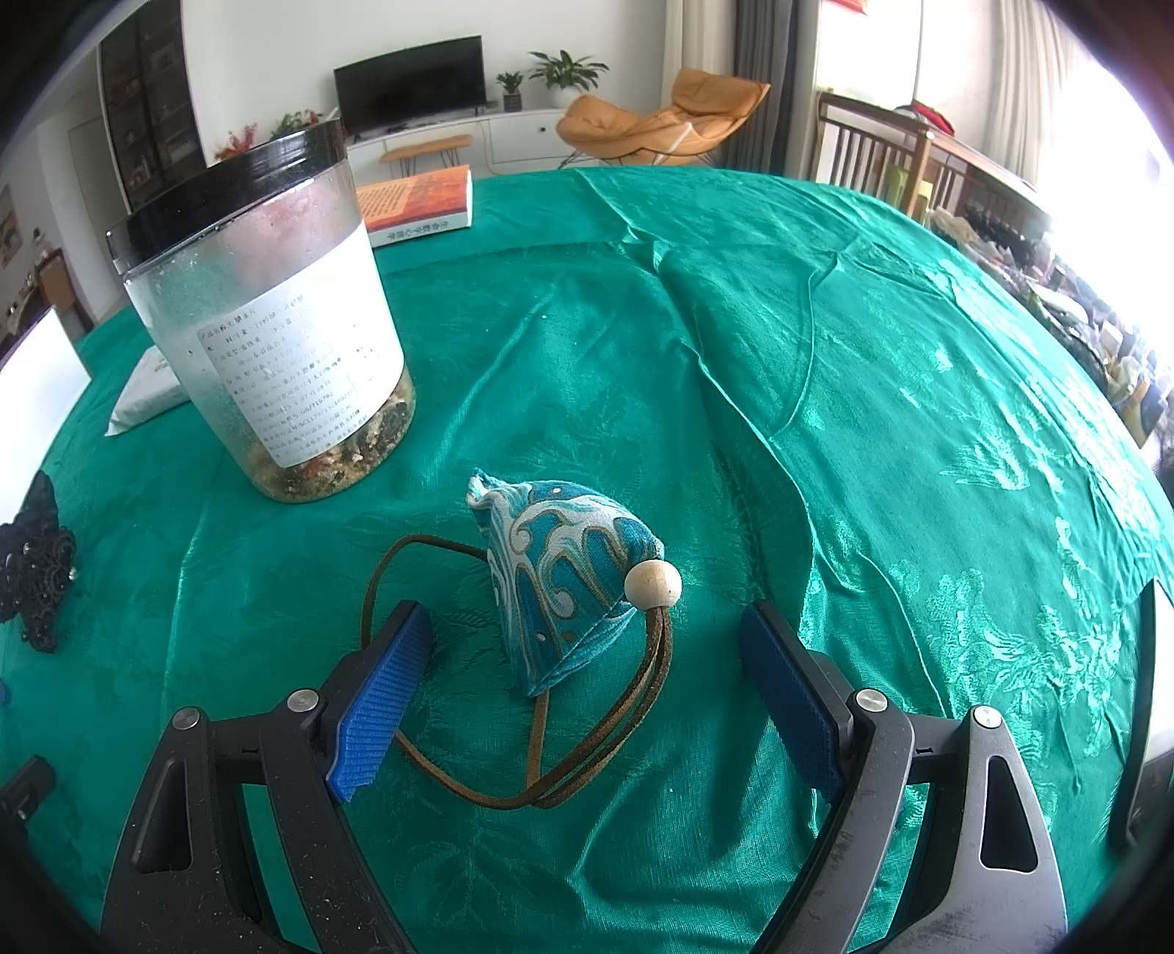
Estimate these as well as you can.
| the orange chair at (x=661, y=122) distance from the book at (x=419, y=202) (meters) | 1.545 |
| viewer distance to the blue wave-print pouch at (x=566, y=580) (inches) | 3.4 |
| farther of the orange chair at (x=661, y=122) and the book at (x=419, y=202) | orange chair |
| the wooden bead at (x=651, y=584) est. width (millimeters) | 10 |
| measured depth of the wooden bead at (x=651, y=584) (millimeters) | 75 |
